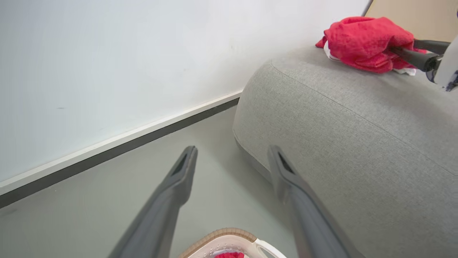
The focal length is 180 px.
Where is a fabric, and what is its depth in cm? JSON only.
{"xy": [360, 38], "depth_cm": 30.0}
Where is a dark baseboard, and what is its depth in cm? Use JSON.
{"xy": [67, 172], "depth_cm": 44.2}
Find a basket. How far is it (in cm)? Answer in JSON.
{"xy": [231, 239], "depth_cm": 30.2}
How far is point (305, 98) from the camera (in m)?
0.33
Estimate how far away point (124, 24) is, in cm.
34.6
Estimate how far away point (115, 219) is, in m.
0.40
